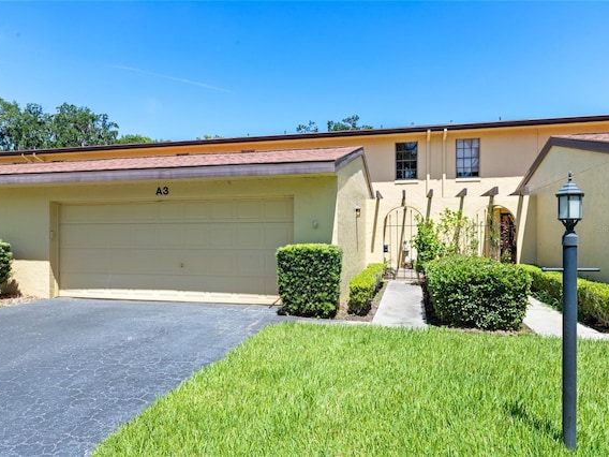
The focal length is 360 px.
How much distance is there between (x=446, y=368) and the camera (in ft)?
14.9

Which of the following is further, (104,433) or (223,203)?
(223,203)

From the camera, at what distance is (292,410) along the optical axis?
11.4 feet

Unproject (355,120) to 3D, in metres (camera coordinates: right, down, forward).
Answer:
(6.36, -13.54, 45.42)

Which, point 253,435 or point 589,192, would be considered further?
point 589,192

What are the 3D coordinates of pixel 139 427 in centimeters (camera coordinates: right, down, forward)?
(-150, 181, 323)

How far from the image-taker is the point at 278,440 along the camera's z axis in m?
2.98

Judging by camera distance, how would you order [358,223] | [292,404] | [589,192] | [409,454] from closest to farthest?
[409,454]
[292,404]
[589,192]
[358,223]

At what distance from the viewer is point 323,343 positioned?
220 inches

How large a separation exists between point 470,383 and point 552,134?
14.9 m

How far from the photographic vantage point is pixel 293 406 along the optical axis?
3567 mm

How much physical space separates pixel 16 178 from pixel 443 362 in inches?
425

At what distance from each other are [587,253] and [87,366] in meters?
10.5

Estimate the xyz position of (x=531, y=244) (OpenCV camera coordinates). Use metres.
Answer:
(8.13, 0.56, 13.19)

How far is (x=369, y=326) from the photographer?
668 centimetres

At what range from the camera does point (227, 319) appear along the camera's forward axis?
7.48 metres

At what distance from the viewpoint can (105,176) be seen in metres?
8.78

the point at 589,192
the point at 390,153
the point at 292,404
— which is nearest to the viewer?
the point at 292,404

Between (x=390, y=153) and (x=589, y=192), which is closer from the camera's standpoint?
(x=589, y=192)

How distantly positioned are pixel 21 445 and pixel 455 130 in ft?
54.5

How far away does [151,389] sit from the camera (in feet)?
13.7

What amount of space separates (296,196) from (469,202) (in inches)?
348

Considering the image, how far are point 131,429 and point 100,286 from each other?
25.3 ft
